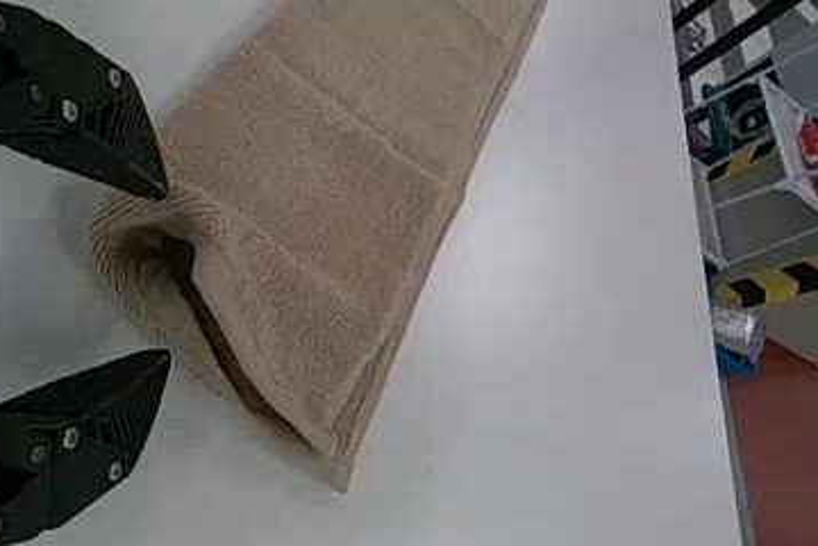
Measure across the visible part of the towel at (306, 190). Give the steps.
Real size: about 17.1 cm
Edge pixels: (161, 130), (440, 245)
Apparent size = sqrt((440 - 161)^2 + (245 - 130)^2) = 302 px
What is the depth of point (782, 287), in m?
1.88
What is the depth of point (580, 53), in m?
0.51
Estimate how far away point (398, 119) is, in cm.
33.1
